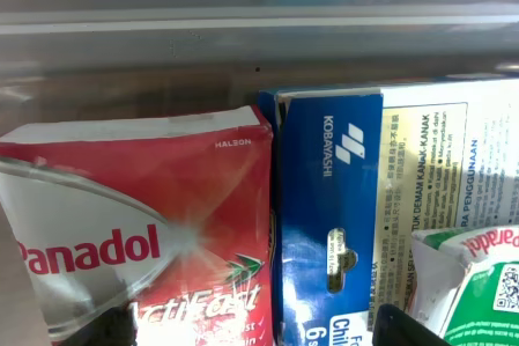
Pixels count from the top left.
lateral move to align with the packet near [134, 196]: 2.8 cm left.
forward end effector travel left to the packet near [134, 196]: 1.6 cm.
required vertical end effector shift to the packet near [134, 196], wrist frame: 2.9 cm up.
